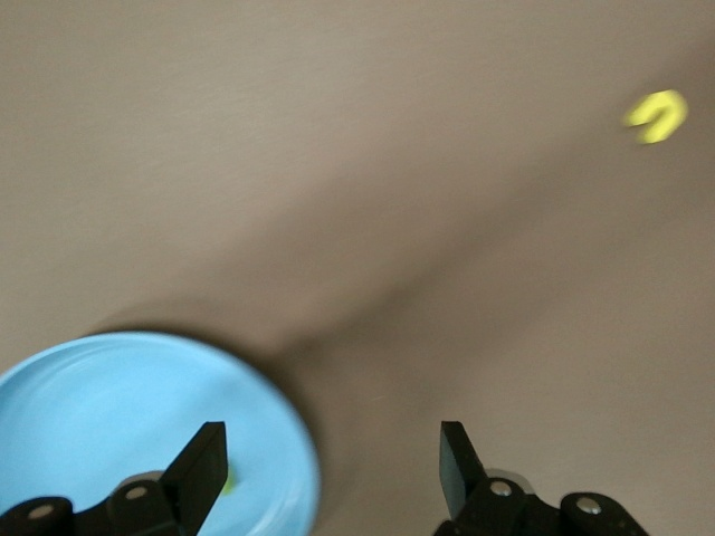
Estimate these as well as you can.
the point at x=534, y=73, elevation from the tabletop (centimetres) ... 0.0
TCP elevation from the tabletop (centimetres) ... 10.1
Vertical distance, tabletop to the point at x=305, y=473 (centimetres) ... 2.6
